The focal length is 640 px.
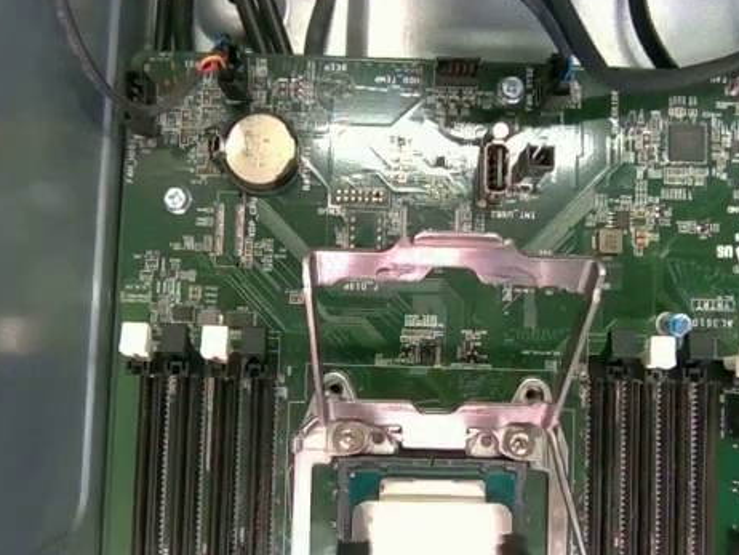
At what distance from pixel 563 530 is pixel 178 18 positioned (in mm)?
192

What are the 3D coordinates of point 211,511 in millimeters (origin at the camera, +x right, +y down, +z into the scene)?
(-43, 64, 172)

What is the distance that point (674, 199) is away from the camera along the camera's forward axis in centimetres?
18.0

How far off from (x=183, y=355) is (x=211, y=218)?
1.61 inches

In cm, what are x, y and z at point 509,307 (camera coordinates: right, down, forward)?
(4.0, 0.9, 17.8)

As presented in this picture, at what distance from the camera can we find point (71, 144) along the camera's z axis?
162 millimetres

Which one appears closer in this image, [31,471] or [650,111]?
[31,471]

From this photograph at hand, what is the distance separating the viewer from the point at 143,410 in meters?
0.17

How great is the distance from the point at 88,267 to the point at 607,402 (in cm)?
14.5

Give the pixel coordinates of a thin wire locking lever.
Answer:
(578,533)

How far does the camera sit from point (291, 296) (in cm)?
18.0

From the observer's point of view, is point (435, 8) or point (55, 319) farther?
point (435, 8)

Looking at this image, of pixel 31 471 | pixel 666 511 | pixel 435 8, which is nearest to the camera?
pixel 31 471

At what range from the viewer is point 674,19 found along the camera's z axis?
0.656 ft

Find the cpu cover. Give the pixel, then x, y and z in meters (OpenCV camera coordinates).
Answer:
(453, 250), at (0.016, -0.005, 0.124)

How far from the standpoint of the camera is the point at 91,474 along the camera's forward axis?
0.17m

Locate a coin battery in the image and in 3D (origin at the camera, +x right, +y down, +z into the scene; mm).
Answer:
(261, 152), at (-30, -34, 179)

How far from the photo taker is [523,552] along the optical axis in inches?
5.52

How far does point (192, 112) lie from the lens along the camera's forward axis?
18.7 centimetres

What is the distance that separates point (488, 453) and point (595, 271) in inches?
2.63
